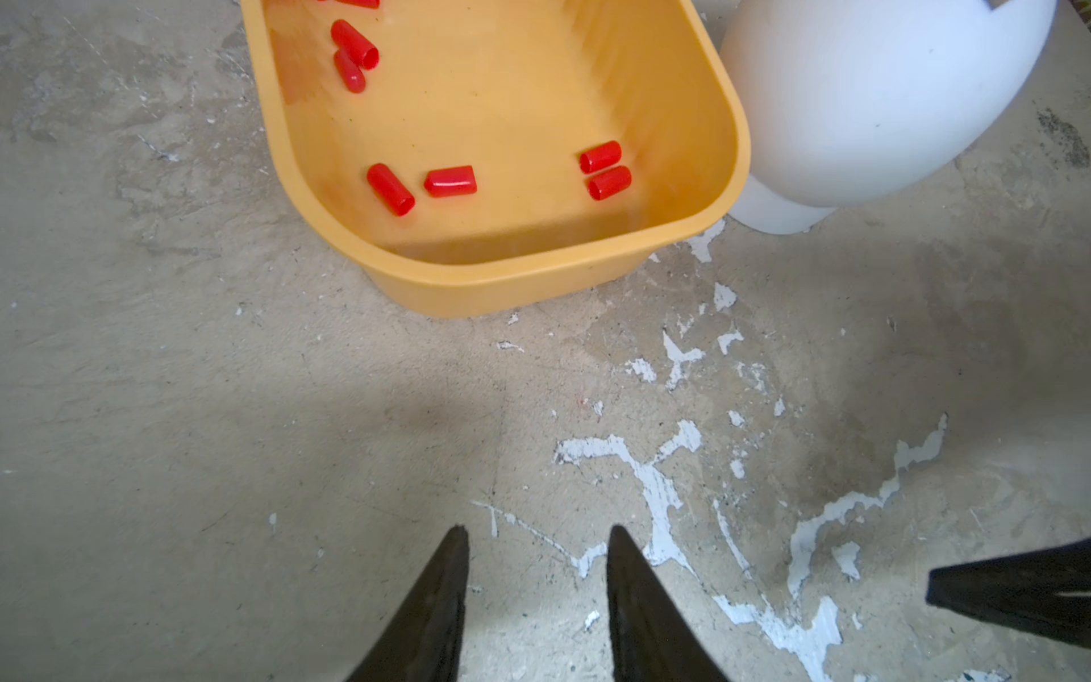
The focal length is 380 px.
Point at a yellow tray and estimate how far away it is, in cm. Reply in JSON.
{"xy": [502, 83], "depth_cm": 20.6}
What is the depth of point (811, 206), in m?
0.191
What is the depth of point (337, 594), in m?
0.135
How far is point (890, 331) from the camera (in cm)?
22.3
